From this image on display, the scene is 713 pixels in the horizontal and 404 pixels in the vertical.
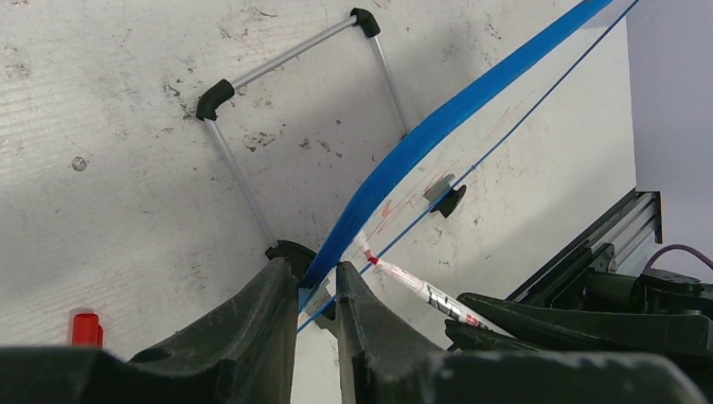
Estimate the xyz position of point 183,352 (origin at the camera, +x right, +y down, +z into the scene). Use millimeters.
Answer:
(-28, 24, 71)

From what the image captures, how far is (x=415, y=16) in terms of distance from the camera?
1.226 ft

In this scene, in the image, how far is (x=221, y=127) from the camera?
0.263 m

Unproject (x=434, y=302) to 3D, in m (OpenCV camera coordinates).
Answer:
(0.044, 0.058, 0.263)

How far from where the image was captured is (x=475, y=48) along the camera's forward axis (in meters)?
0.431

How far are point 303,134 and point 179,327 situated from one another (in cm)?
14.2

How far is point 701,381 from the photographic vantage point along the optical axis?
224 mm

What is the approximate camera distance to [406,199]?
1.223ft

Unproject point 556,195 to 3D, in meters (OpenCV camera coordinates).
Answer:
(0.237, -0.007, 0.557)

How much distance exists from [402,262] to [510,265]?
0.173 m

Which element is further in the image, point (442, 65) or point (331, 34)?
point (442, 65)

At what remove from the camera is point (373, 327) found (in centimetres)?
8.7

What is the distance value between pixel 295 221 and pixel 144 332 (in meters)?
0.113

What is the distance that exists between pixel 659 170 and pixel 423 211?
23.31 inches

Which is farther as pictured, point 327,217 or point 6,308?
point 327,217

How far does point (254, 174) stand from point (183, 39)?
84 millimetres

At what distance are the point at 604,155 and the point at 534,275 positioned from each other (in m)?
0.238

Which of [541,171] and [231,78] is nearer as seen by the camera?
[231,78]

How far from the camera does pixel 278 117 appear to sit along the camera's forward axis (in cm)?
28.8

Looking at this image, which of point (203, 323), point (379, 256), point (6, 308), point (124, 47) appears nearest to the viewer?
point (203, 323)

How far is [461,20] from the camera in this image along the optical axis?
415 millimetres

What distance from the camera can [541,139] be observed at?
0.526 meters

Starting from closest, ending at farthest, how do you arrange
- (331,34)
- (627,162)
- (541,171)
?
(331,34) → (541,171) → (627,162)
